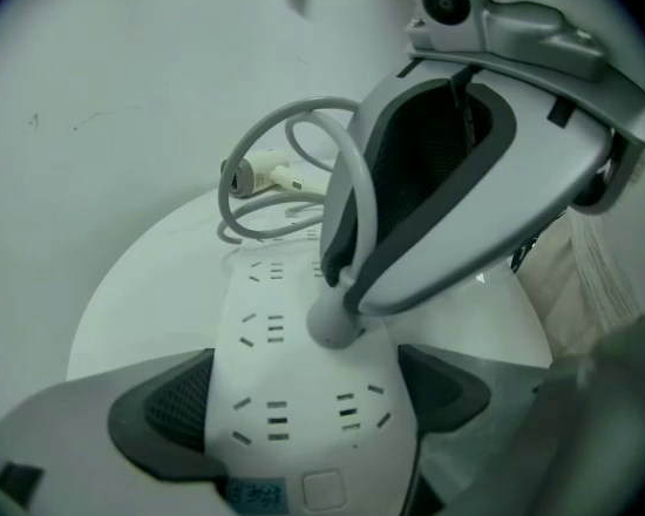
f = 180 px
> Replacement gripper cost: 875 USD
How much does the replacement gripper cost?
875 USD
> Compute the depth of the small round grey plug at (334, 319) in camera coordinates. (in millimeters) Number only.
87
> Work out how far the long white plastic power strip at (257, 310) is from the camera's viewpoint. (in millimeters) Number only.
94
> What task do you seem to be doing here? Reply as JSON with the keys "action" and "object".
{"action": "handling a plug at a power strip", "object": "grey plug with a cord"}
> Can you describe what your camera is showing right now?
A long white power strip lies on a round white table, with a grey cord looping above it and grey and black gripper parts around it, against a pale wall.
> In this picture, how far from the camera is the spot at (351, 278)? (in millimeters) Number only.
61
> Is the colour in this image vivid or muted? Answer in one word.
Muted
